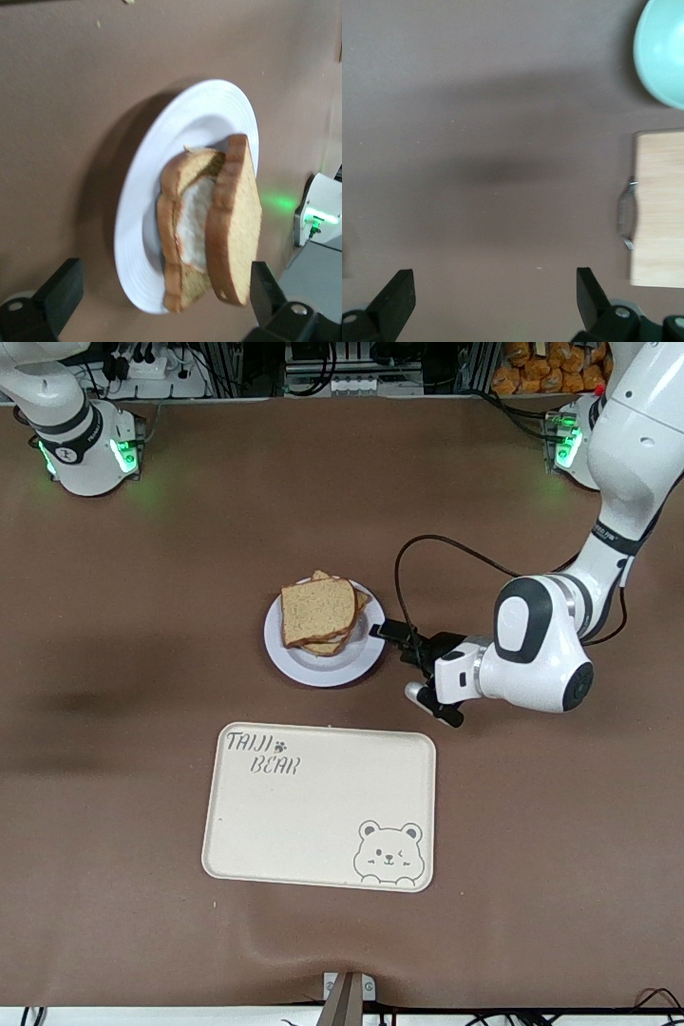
wrist cam: the plate near (198, 121) above or below the jaws' center line, how far
Use millimeters. Count down as positive. Answer: -96
What's the lateral misalignment of the plate near (198, 121) relative to the jaws? Use millimeters. Count right as positive. Answer: 21
how much further does the gripper need to advance to be level with the plate near (198, 121)
Use millimeters. Answer: 95
